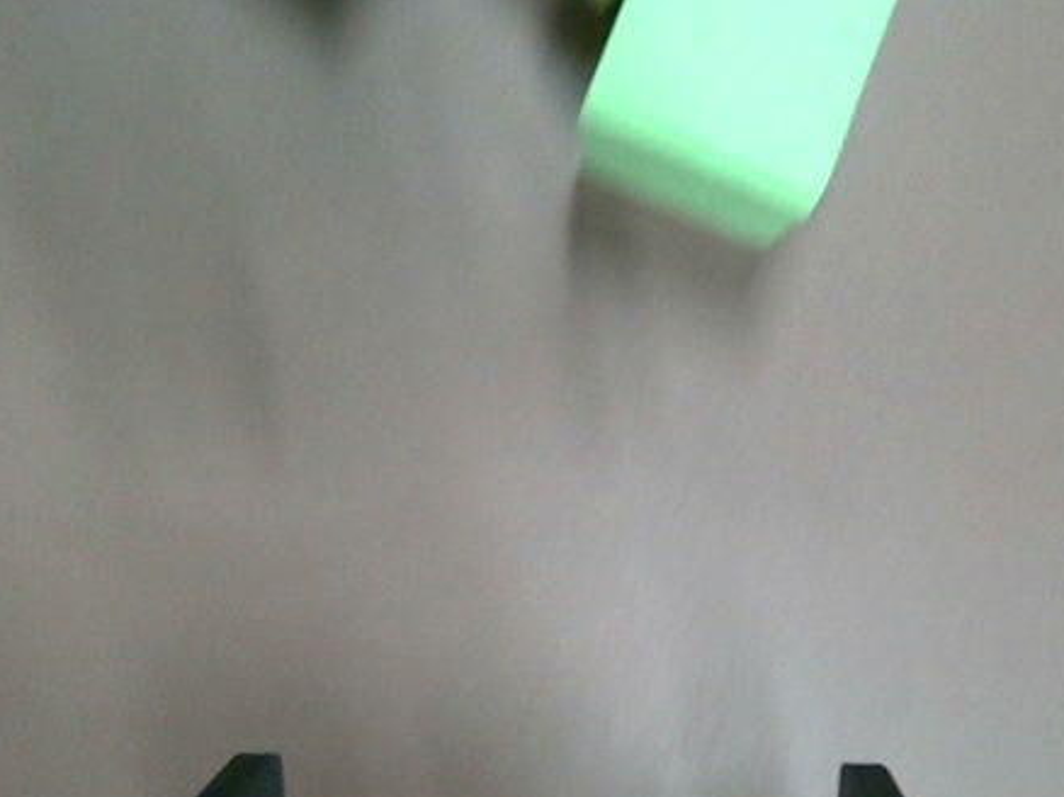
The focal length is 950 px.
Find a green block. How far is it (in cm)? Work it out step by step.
Location: (744, 57)
Edge pixels: (618, 13), (857, 102)
Apparent size = √((857 - 618)² + (102 - 13)²) = 255 px
True size ≈ 5.9 cm
Distance from the camera = focal length · true size / apparent size = 950 · 5.9 / 255 = 22.0 cm
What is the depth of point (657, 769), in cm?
29.0
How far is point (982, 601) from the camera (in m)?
0.295
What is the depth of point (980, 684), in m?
0.297
